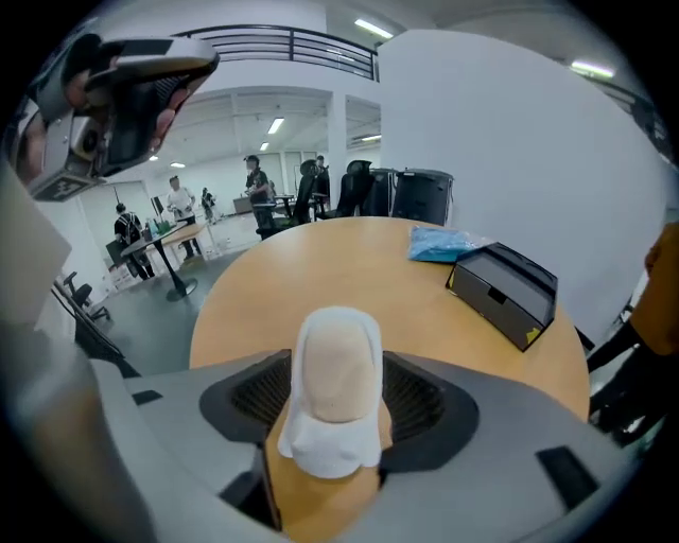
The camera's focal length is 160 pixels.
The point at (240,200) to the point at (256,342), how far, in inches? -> 227.4 inches
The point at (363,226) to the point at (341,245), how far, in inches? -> 9.0 inches
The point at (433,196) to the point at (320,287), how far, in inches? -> 67.4 inches
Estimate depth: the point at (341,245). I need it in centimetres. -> 48.5 centimetres
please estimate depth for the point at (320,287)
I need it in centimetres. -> 31.0 centimetres
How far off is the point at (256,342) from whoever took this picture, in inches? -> 7.9 inches
